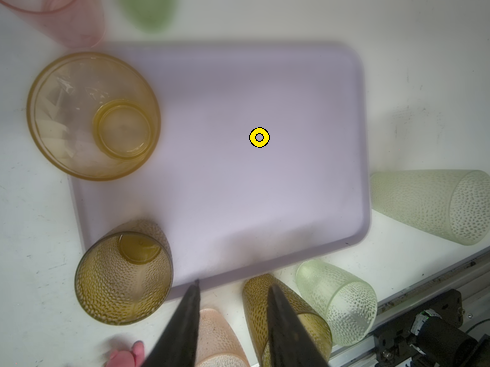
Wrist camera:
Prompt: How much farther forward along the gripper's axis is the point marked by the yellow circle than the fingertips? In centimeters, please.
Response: Approx. 20.4 cm.

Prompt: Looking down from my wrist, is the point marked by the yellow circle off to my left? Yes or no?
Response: No.

